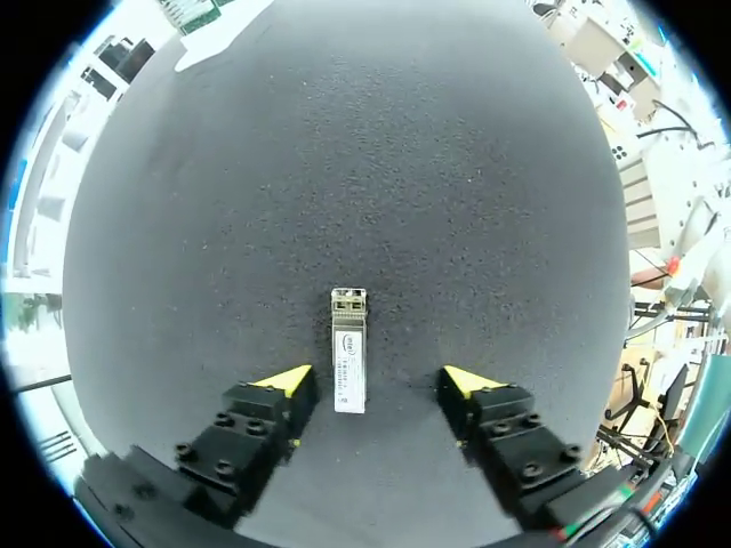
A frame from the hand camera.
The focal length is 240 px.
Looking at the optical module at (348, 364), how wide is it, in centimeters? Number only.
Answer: 1.4
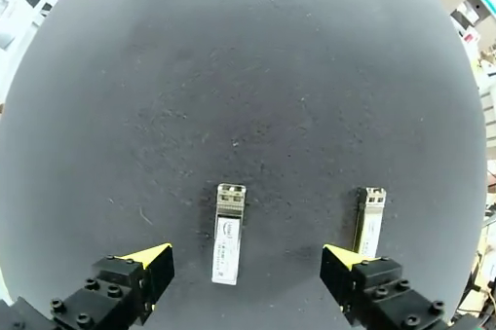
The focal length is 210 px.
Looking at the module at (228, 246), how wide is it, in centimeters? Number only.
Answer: 1.4
